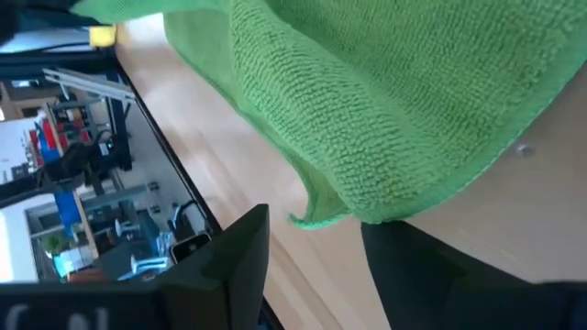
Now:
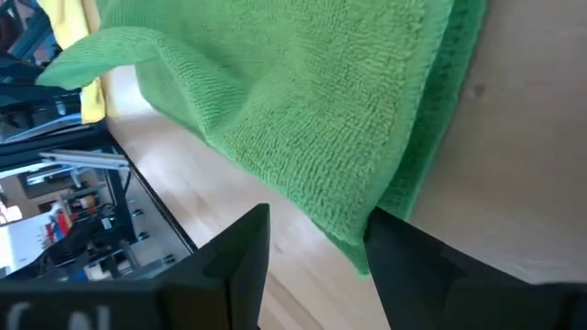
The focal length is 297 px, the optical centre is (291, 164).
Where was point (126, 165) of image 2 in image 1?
[132, 98]
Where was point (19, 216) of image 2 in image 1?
[2, 117]
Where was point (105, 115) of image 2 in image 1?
[115, 41]
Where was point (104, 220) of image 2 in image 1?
[101, 145]
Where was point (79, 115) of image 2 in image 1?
[87, 36]
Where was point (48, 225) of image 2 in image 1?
[32, 132]
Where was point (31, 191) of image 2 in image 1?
[16, 93]
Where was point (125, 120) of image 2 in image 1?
[136, 49]
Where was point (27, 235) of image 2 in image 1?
[10, 137]
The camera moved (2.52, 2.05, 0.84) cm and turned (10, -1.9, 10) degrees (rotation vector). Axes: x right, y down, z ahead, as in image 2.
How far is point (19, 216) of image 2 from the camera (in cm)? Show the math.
Match in image 1: (2, 117)
Lens distortion: small
Without the rotation = (2, 117) rotated by (-10, 1.9, -10) degrees = (21, 218)
Disparity in x = 21 − 19 = 2 px, too small to triangulate
Depth ≈ 414.9 cm
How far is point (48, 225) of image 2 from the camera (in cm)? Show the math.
Match in image 1: (32, 132)
Lens distortion: small
Without the rotation = (32, 132) rotated by (-10, 1.9, -10) degrees = (49, 228)
Disparity in y = 228 − 225 = 3 px, too small to triangulate
Depth ≈ 421.4 cm
